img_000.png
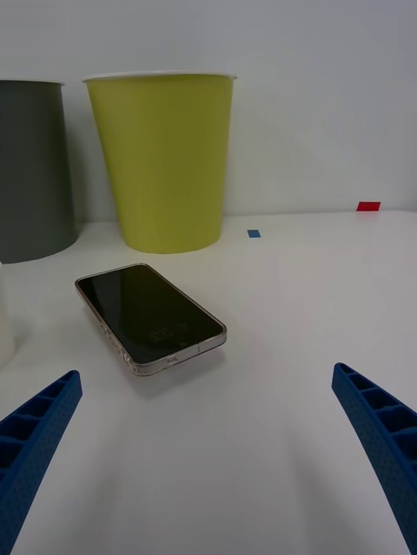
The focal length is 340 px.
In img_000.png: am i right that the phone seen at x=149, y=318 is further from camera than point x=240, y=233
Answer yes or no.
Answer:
No.
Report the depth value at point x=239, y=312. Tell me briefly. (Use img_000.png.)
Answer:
From the lens, point x=239, y=312 is about 35.8cm away.
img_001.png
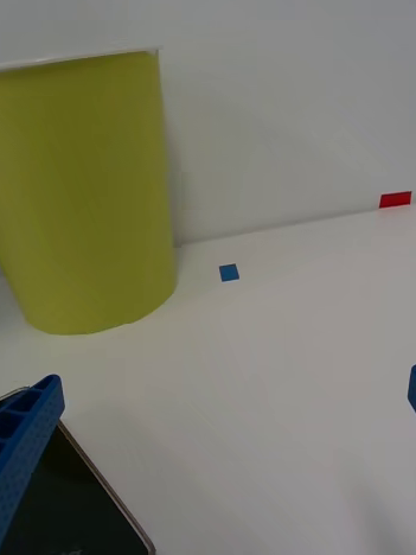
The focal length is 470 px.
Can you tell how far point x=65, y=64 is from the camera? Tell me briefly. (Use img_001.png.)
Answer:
The range from the camera to point x=65, y=64 is 31.4cm.
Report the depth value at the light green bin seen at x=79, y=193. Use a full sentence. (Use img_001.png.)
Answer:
Measured from the camera, the light green bin seen at x=79, y=193 is 36.7cm away.
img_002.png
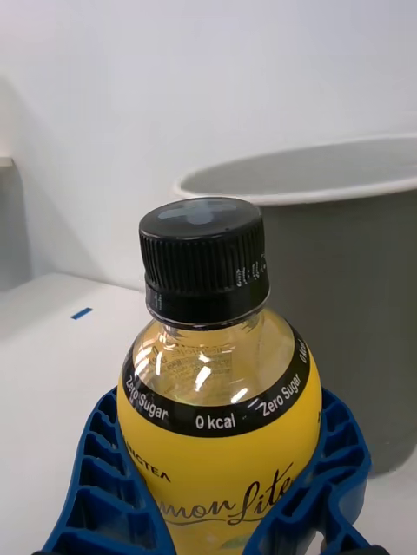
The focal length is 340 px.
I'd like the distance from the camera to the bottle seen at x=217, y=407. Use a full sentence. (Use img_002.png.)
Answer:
Along the camera's viewing axis, the bottle seen at x=217, y=407 is 9.2cm out.
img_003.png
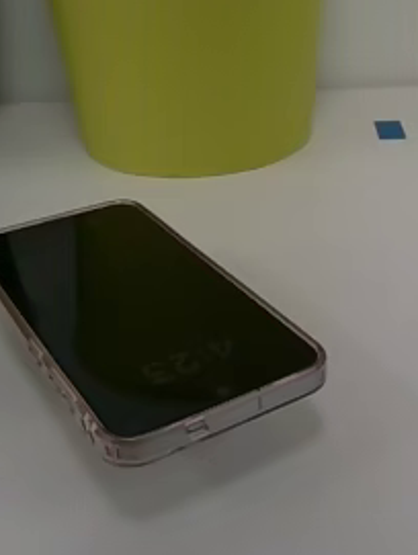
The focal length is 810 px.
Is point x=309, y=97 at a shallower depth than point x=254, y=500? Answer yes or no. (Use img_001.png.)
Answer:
No.
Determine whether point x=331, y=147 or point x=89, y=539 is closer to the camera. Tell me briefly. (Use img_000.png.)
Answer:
Depth-wise, of point x=331, y=147 and point x=89, y=539, the nearer is point x=89, y=539.
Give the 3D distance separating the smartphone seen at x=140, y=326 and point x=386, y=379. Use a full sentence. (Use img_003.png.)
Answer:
The distance of the smartphone seen at x=140, y=326 from point x=386, y=379 is about 10.0cm.
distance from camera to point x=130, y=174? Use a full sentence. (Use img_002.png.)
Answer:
From the look of it, point x=130, y=174 is 52.1cm from the camera.
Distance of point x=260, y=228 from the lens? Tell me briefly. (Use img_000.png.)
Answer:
The camera sees point x=260, y=228 at a depth of 59.1cm.
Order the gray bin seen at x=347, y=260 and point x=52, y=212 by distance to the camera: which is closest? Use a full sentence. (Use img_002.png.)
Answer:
Of point x=52, y=212 and the gray bin seen at x=347, y=260, the one nearer the lens is the gray bin seen at x=347, y=260.
